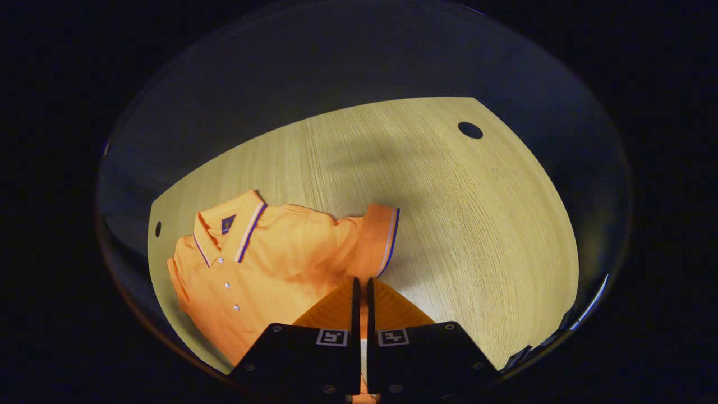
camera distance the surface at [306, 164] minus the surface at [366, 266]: 114 millimetres
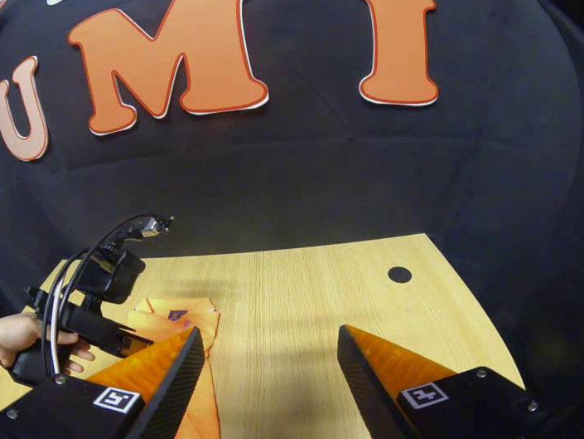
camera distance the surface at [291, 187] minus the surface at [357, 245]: -106 millimetres
